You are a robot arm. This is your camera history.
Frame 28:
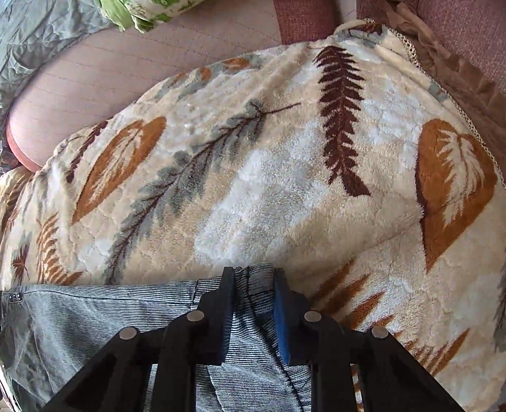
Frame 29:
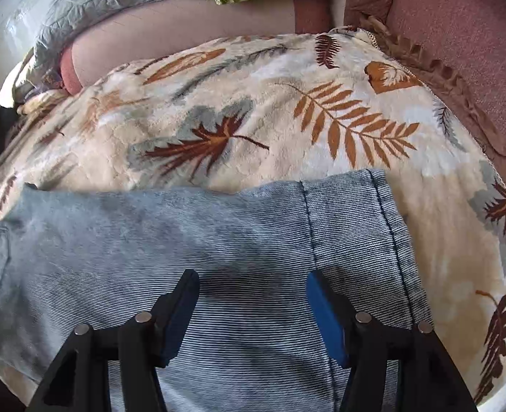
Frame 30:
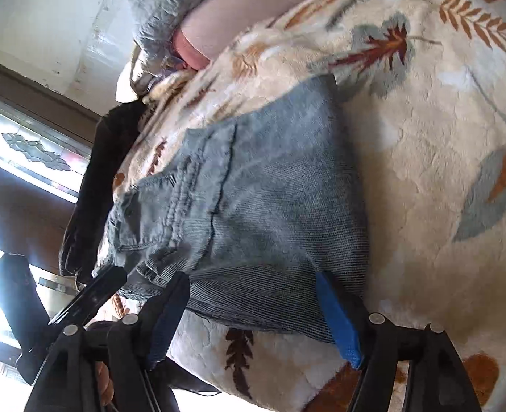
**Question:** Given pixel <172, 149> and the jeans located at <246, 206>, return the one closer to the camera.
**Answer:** The jeans located at <246, 206>.

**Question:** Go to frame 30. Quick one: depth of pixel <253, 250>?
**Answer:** It's roughly 0.145m from the lens.

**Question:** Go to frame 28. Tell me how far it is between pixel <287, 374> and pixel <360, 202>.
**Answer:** That's roughly 0.126m.

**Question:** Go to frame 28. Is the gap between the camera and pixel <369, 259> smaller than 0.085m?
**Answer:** no

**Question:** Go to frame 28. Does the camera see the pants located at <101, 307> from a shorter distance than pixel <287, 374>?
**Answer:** no

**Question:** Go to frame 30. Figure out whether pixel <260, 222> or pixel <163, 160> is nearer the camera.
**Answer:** Pixel <260, 222> is in front.

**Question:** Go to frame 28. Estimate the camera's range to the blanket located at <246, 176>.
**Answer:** 0.175m or so.

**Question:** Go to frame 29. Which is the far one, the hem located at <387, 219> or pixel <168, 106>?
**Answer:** Pixel <168, 106>.

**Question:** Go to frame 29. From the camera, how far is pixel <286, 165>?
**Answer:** It's about 0.181m away.

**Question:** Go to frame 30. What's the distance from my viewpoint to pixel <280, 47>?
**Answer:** I'd estimate 0.238m.

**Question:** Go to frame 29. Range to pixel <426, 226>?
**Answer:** The depth is 0.137m.

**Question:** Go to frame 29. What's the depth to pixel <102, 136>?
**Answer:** 0.219m, roughly.

